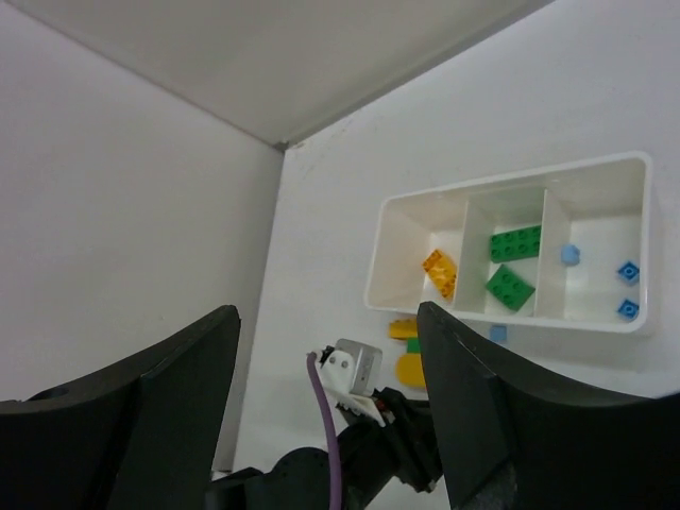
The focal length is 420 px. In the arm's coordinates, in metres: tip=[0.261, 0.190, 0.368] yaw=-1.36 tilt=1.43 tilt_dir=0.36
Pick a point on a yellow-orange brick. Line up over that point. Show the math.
Yellow-orange brick: pixel (440, 272)
Going straight down, the gripper lands at: (640, 406)
Gap right in the picture ≈ -0.157 m
Gap up in the picture ≈ 0.177 m
Picture right, in the arm's axes = (cos(yaw), sin(yaw)) = (cos(-1.36), sin(-1.36)) = (0.209, -0.978)
Picture up, in the arm's axes = (-sin(yaw), cos(yaw)) = (0.978, 0.209)
Move = gap right × picture right + gap up × picture up = -0.157 × (0.209, -0.978) + 0.177 × (0.978, 0.209) = (0.140, 0.191) m
New position = tip + move = (0.261, 0.190) + (0.140, 0.191) = (0.401, 0.381) m
Distance to move = √(0.140² + 0.191²) = 0.237 m
Already lined up (within 0.02 m)? 0.237 ≥ 0.02, so no
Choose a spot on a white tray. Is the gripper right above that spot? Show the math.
White tray: pixel (378, 266)
Going straight down, the gripper lands at: (640, 406)
Gap right in the picture ≈ -0.202 m
Gap up in the picture ≈ 0.181 m
Picture right, in the arm's axes = (cos(yaw), sin(yaw)) = (cos(-1.36), sin(-1.36)) = (0.209, -0.978)
Picture up, in the arm's axes = (-sin(yaw), cos(yaw)) = (0.978, 0.209)
Move = gap right × picture right + gap up × picture up = -0.202 × (0.209, -0.978) + 0.181 × (0.978, 0.209) = (0.135, 0.235) m
New position = tip + move = (0.261, 0.190) + (0.135, 0.235) = (0.396, 0.425) m
Distance to move = √(0.135² + 0.235²) = 0.271 m
Lined up (within 0.02 m)? 0.271 ≥ 0.02, so no
